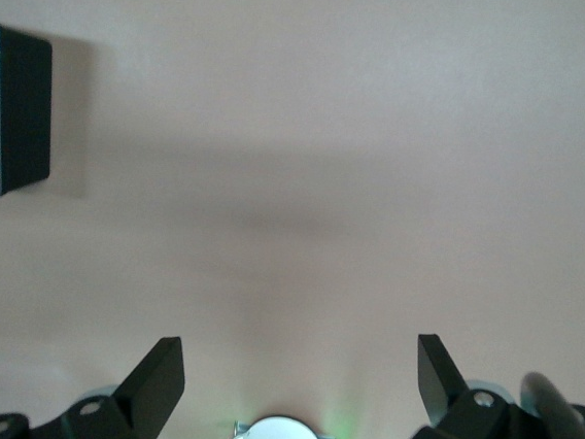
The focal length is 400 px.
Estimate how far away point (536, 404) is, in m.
0.364
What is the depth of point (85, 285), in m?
0.699
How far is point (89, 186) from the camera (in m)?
0.657
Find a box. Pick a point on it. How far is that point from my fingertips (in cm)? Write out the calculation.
Where the fingertips would meet: pixel (300, 341), depth ≈ 16.4 cm
Box: pixel (21, 112), depth ≈ 55.6 cm
Ahead = object depth - fingertip depth = 55.6 - 16.4 = 39.2 cm
Right of the fingertips ≈ -42.0 cm
Down from the fingertips ≈ -17.7 cm
Distance = sqrt(ahead^2 + right^2 + down^2) = sqrt(39.2^2 + (-42.0)^2 + (-17.7)^2) = 60.1 cm
